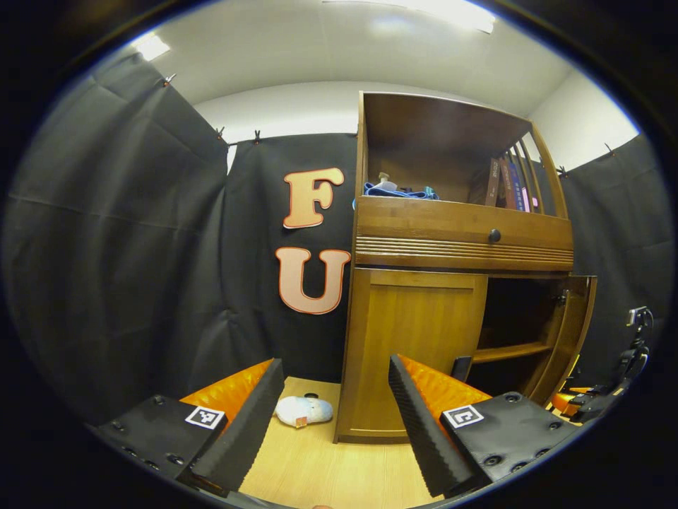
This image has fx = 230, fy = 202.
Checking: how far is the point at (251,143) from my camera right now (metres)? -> About 1.080 metres from the camera.
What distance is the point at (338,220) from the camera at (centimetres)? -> The depth is 94.2 centimetres.
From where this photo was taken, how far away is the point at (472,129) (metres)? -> 0.571 metres.
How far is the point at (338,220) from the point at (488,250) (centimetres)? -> Around 65.7 centimetres, point to point.
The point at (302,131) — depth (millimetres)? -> Maybe 1113 millimetres.
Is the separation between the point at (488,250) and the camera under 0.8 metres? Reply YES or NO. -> YES
